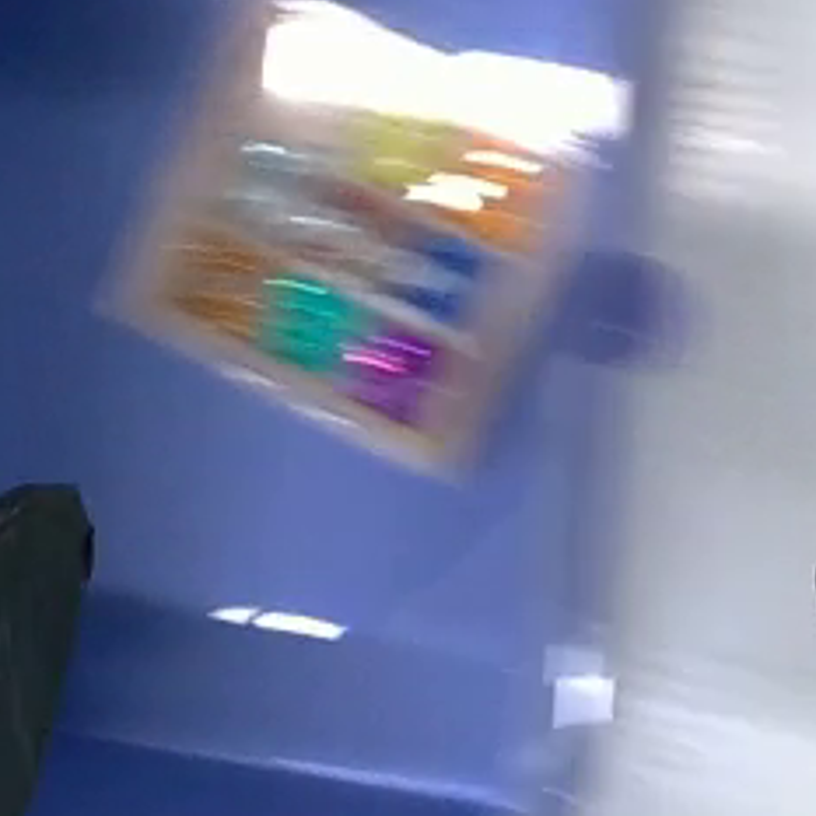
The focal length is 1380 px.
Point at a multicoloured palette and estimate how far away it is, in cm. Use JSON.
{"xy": [355, 239], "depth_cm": 26.7}
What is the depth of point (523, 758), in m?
0.281
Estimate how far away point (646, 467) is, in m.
0.264
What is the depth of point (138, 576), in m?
0.289
